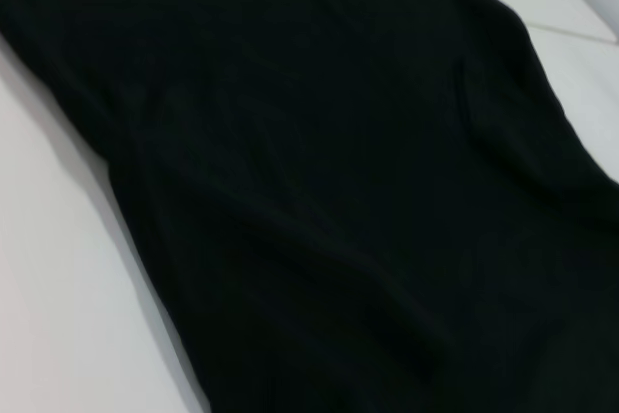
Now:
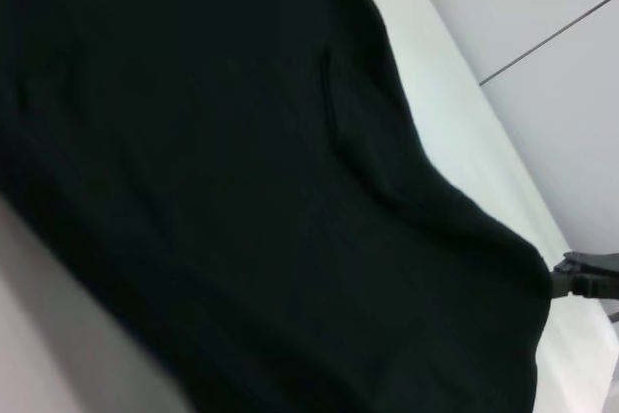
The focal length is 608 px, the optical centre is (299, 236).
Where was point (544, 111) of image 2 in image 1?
out of view
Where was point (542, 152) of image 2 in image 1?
out of view
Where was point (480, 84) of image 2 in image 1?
out of view
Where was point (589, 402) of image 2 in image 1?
out of view
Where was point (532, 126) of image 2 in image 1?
out of view
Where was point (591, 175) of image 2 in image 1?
out of view
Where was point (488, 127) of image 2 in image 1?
out of view
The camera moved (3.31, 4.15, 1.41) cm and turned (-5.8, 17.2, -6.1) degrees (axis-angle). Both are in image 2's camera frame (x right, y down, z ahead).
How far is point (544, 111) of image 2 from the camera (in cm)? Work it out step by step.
Same point in image 1: out of view, so can't triangulate
Depth ~ 87.8 cm
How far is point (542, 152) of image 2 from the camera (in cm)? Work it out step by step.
Same point in image 1: out of view, so can't triangulate
Depth ~ 88.5 cm
